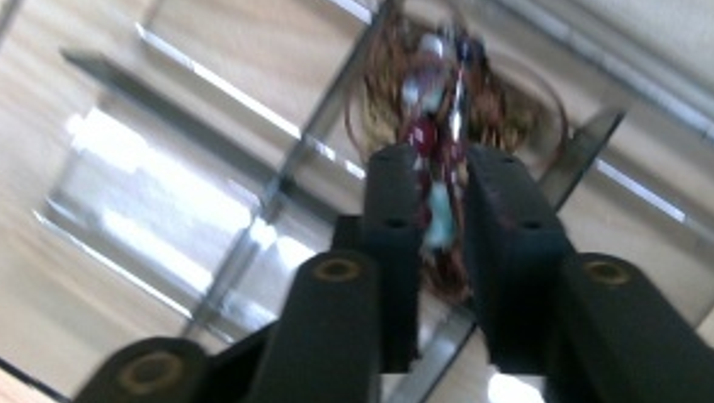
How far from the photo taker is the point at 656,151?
0.137 metres

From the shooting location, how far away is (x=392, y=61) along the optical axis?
0.136m

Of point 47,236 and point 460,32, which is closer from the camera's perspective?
point 460,32

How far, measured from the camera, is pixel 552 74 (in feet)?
0.451

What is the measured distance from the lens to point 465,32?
0.451ft

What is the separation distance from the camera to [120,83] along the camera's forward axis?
155mm

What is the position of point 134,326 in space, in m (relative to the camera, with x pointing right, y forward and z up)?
(-0.067, 0.169, -0.038)

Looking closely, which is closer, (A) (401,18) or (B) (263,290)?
(A) (401,18)

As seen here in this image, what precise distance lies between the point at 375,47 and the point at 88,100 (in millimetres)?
85

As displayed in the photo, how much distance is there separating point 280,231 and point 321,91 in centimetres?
4.2

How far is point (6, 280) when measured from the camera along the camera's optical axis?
173mm

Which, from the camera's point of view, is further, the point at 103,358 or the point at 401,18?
the point at 103,358

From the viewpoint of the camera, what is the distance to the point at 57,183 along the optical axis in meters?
0.164

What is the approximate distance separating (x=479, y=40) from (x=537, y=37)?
0.62 inches

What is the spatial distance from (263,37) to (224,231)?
0.188 ft

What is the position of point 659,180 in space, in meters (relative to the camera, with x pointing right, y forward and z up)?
(0.083, 0.139, 0.006)

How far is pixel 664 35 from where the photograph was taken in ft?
0.432
